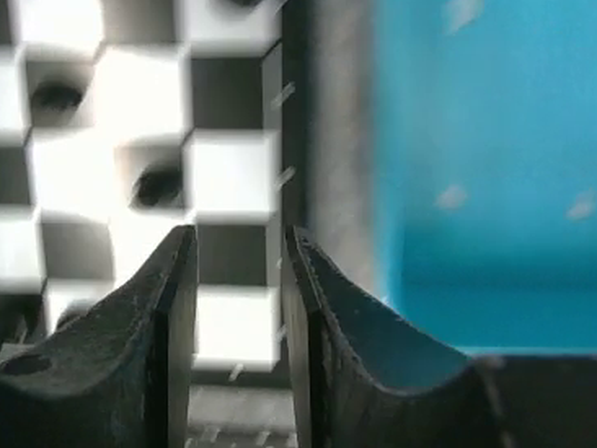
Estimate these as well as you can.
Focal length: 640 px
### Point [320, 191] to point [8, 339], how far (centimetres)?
14.4

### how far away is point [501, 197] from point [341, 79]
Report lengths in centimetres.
7.8

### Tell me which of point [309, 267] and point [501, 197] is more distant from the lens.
point [501, 197]

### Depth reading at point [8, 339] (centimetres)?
26.2

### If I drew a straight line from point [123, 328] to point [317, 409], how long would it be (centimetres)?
3.0

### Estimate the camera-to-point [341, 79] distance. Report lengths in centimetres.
24.2

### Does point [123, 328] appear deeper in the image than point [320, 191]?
no

